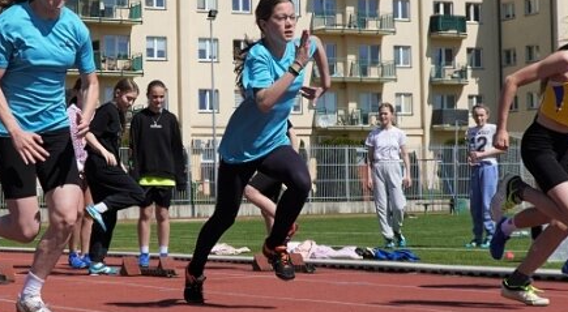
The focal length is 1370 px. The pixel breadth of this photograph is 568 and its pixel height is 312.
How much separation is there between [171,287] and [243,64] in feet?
9.79

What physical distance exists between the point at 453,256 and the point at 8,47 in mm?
9042

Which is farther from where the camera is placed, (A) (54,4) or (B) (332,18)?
(B) (332,18)

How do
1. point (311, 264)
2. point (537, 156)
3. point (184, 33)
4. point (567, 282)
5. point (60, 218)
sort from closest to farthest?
point (60, 218) → point (537, 156) → point (567, 282) → point (311, 264) → point (184, 33)

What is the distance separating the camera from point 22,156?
8065mm

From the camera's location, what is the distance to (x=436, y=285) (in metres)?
12.0

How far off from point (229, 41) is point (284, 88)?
6708 centimetres

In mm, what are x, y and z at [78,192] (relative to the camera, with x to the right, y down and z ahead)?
(-1273, 227, 8489)

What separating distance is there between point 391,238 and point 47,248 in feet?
33.5

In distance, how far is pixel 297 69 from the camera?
366 inches

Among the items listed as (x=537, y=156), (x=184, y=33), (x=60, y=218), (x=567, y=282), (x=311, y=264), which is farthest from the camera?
(x=184, y=33)

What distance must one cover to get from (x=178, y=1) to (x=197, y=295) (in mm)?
65040

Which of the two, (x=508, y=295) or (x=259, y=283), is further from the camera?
(x=259, y=283)

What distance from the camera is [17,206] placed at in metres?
8.51

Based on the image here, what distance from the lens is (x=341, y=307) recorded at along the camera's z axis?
31.7 feet

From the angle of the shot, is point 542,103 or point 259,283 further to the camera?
point 259,283

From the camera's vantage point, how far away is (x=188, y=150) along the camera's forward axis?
153ft

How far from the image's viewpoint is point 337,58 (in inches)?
3146

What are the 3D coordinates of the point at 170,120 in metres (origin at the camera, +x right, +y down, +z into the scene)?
(-1.24, -0.38, 14.93)

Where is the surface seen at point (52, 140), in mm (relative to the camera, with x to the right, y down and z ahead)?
(-1426, -97, 8428)

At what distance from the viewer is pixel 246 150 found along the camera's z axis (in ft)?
31.8

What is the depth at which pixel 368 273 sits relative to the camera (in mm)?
13845

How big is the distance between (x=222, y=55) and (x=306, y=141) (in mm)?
7046
